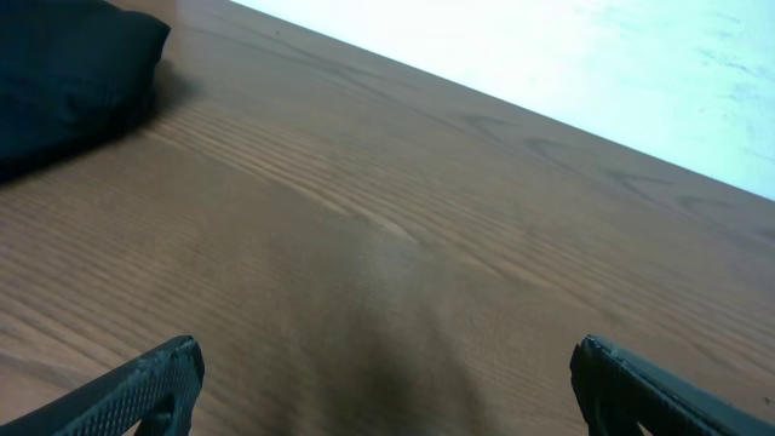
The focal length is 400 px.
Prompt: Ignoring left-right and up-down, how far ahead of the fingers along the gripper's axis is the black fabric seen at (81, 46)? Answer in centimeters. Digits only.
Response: 25.1

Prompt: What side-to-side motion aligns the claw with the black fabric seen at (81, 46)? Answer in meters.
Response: left: 0.234

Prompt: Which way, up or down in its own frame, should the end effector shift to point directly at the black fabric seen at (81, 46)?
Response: up

